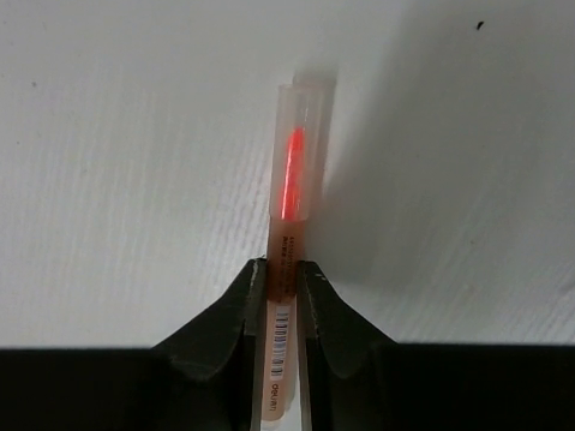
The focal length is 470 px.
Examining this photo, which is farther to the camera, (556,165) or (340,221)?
(340,221)

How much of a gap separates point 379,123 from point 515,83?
0.036m

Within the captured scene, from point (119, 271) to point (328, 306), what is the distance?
102 mm

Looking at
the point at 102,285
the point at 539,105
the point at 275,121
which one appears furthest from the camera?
the point at 102,285

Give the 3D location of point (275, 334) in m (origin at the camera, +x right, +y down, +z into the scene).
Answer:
(-0.004, 0.037, 0.150)

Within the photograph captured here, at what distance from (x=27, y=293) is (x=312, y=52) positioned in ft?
0.492

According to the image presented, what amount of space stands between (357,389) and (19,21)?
0.168m

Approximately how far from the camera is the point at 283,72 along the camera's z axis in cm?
13.6

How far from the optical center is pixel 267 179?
14.8 cm

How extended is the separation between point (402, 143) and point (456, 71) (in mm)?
23

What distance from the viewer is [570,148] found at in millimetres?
122

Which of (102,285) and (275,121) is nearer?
(275,121)

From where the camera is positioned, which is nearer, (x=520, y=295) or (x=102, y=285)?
(x=520, y=295)

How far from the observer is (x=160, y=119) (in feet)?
0.498

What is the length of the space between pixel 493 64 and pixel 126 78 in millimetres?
109

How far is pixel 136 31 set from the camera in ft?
0.476

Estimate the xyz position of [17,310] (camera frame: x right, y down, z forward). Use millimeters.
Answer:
(-113, 40, 196)

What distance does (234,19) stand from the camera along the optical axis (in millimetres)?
136

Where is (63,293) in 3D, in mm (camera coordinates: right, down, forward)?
(-89, 31, 186)

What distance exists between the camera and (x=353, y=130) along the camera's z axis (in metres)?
0.136

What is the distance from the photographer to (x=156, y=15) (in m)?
0.142

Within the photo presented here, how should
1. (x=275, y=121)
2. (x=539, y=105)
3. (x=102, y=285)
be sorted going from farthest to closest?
(x=102, y=285)
(x=275, y=121)
(x=539, y=105)

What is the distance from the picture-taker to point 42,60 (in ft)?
0.516
